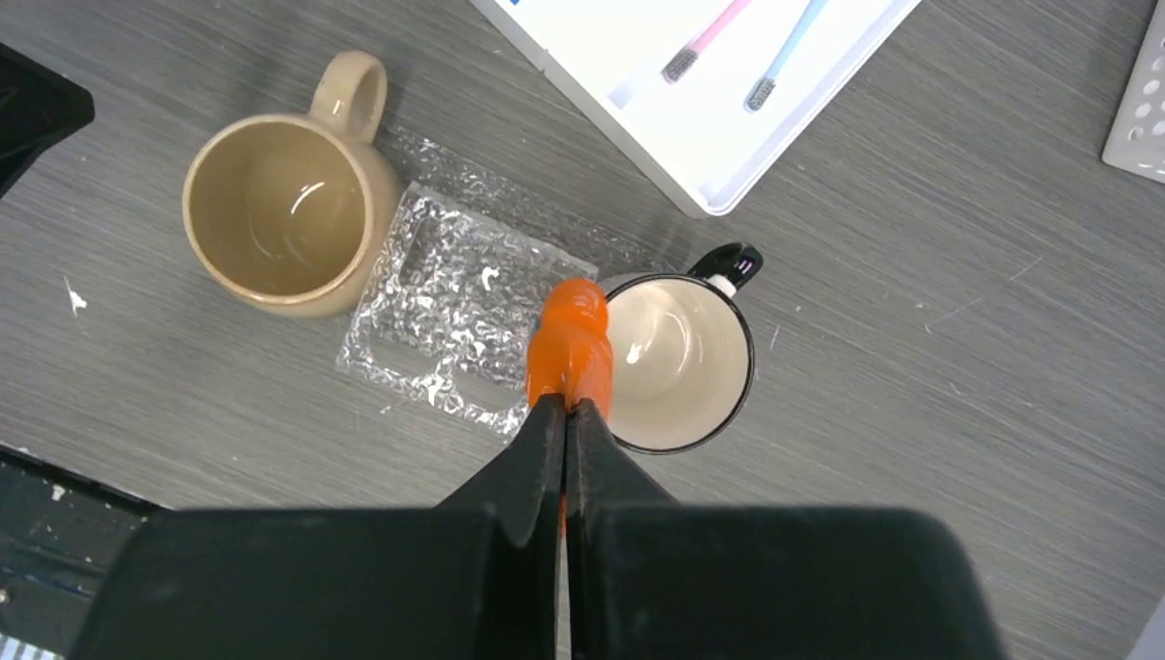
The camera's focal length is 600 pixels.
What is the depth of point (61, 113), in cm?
20.8
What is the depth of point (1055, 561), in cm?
44.2
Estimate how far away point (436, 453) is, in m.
0.385
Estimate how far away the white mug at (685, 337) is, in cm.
29.8
